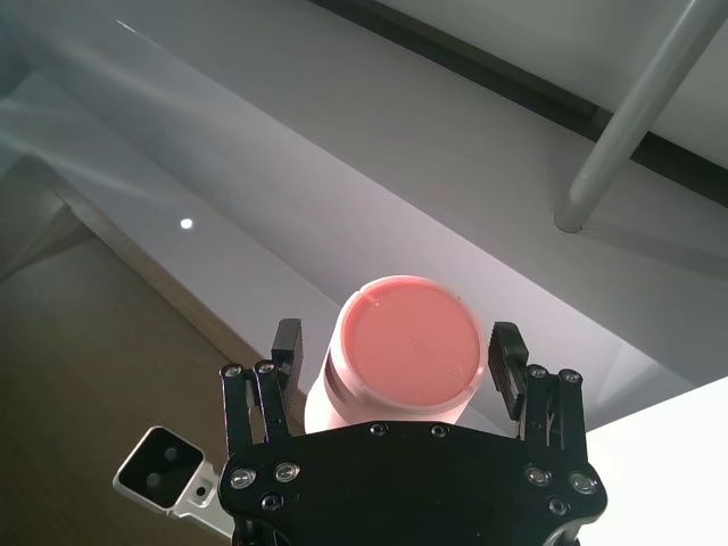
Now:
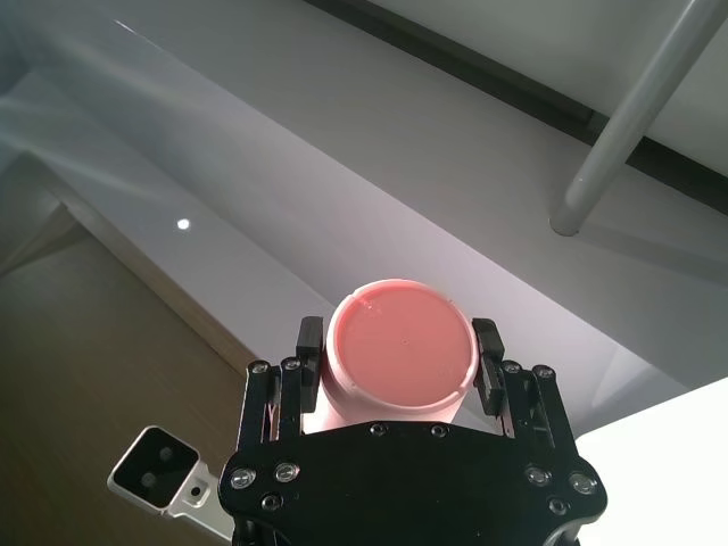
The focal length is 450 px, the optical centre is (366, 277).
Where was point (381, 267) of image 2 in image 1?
[384, 266]
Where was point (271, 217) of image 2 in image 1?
[273, 216]
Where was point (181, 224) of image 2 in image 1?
[184, 224]
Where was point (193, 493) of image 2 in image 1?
[199, 493]
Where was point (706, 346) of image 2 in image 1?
[712, 343]
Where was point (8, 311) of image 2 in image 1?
[13, 311]
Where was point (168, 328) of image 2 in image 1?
[172, 327]
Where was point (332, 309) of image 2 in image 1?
[337, 307]
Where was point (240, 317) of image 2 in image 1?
[243, 317]
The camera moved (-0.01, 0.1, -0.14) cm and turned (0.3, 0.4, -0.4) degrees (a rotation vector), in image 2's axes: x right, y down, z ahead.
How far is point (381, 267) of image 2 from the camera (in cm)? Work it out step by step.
In image 1: (384, 266)
Lens distortion: small
Corrected for the turn = (384, 266) rotated by (-0.3, -0.4, 0.4) degrees = (381, 268)
Disparity in y = 268 - 267 = 1 px, too small to triangulate
Estimated depth ≈ 92.8 cm
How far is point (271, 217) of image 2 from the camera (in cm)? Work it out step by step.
In image 1: (273, 216)
Lens distortion: small
Corrected for the turn = (273, 216) rotated by (-0.3, -0.4, 0.4) degrees = (270, 218)
Disparity in x = 270 - 271 = -1 px, too small to triangulate
Estimated depth ≈ 114.1 cm
